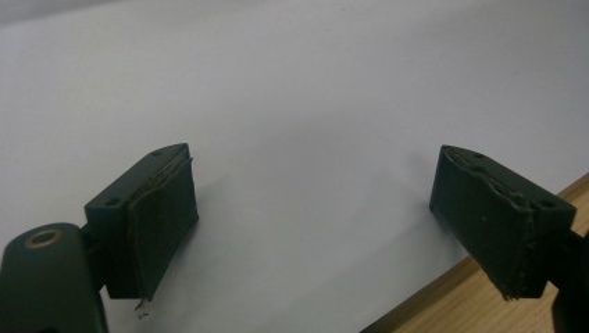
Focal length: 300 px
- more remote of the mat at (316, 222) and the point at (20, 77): The point at (20, 77).
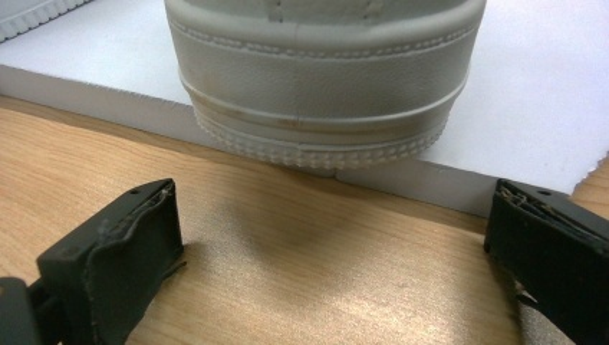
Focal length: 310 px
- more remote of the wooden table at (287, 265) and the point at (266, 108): The wooden table at (287, 265).
